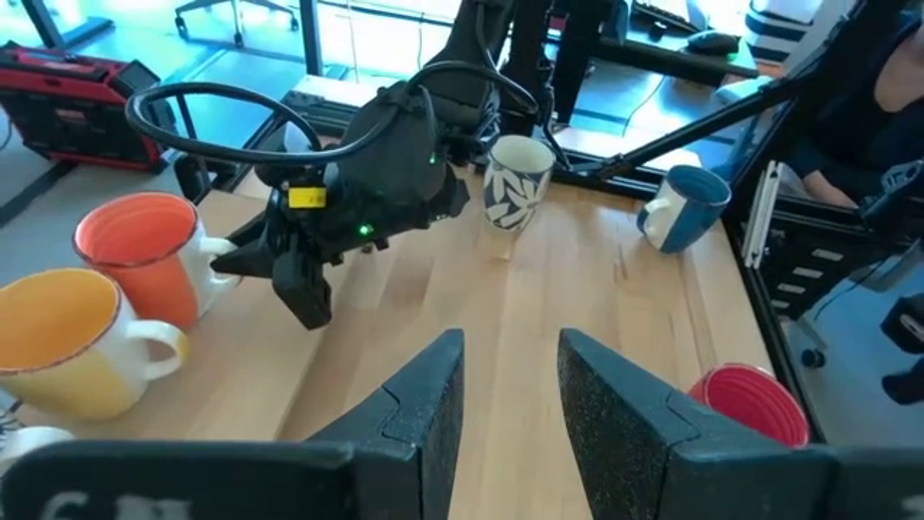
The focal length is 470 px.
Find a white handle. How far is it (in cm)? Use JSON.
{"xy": [146, 330], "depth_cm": 33.1}
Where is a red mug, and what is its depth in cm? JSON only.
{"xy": [737, 389], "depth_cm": 42.3}
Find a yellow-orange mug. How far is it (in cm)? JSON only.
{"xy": [78, 369], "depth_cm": 30.3}
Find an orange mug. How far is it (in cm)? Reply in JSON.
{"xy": [142, 243], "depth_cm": 39.3}
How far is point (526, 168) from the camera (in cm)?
59.1
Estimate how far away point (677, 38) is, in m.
1.069
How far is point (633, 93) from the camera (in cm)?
284.6
